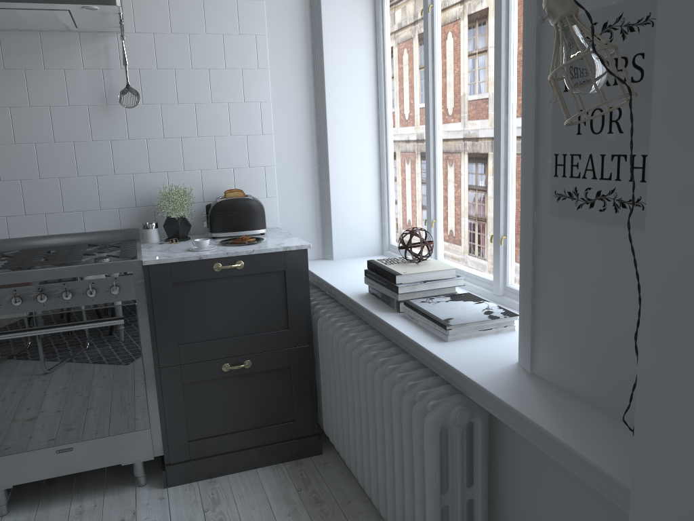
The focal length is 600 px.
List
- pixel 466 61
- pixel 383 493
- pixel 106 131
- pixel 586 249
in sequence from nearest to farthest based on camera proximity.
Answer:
1. pixel 586 249
2. pixel 383 493
3. pixel 466 61
4. pixel 106 131

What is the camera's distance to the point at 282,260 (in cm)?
269

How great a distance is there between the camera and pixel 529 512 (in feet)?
5.72

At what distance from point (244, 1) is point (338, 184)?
1.03 meters

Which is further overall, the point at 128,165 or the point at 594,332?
the point at 128,165

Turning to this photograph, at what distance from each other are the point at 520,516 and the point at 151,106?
95.7 inches

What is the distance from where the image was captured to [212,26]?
118 inches

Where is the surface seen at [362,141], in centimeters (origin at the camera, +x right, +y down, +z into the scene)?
(8, -65, 328)

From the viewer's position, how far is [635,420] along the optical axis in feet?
3.12

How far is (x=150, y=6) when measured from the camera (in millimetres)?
2892

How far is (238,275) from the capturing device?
2645mm

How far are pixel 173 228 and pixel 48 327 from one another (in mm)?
756

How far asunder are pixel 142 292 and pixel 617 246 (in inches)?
74.4

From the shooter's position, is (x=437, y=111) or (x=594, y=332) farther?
(x=437, y=111)

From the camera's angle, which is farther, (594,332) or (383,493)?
(383,493)

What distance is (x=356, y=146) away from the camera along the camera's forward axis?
327 cm

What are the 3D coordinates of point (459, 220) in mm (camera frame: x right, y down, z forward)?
(497, -178, 2649)

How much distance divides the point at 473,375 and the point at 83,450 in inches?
70.1

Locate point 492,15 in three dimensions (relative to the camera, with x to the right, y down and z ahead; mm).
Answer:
(547, -919, 2260)

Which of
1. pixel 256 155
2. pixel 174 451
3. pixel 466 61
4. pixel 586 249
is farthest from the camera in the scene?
pixel 256 155

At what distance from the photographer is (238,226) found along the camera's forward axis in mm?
2980

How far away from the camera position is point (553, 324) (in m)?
1.55

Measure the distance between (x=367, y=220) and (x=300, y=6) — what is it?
1177 mm
